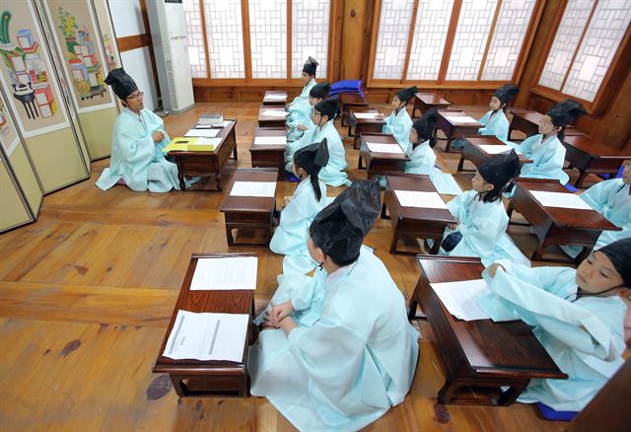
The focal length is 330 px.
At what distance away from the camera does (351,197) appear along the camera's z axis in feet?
4.62

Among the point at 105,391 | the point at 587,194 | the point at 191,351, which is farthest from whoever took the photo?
the point at 587,194

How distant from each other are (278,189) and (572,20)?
682cm

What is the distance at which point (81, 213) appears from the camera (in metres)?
3.52

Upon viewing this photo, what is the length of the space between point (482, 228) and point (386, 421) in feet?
5.61

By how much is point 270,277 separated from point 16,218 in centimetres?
263

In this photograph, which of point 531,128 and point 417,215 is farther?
point 531,128

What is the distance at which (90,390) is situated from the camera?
1.90 metres

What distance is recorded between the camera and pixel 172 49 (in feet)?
20.6

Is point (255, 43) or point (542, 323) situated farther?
point (255, 43)

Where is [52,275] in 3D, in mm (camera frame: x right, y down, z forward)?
(-2170, 493, 2699)

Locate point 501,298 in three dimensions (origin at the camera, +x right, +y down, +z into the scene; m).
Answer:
(1.01, 0.45, 1.78)

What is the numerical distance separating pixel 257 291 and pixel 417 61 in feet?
22.8

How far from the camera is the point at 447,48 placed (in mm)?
7320

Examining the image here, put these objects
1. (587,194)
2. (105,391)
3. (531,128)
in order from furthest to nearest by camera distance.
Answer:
1. (531,128)
2. (587,194)
3. (105,391)

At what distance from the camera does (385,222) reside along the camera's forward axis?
3.62 m

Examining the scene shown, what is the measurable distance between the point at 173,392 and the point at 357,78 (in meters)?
7.30

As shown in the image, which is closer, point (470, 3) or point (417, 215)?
point (417, 215)

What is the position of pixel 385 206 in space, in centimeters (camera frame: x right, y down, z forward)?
(79, -10, 365)

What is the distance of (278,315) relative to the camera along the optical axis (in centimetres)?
185

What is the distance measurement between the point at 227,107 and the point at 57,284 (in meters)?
5.70

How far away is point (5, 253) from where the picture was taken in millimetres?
2898

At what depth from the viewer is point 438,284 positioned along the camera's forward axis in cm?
197
